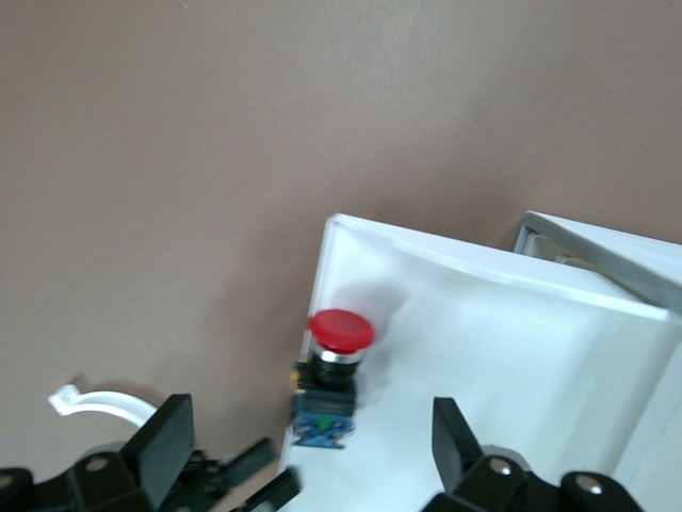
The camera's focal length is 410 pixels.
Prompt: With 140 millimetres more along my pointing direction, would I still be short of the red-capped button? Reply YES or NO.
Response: NO

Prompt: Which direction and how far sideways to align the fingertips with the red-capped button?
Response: right 11 millimetres

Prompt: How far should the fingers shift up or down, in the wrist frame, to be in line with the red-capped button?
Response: up 9 millimetres

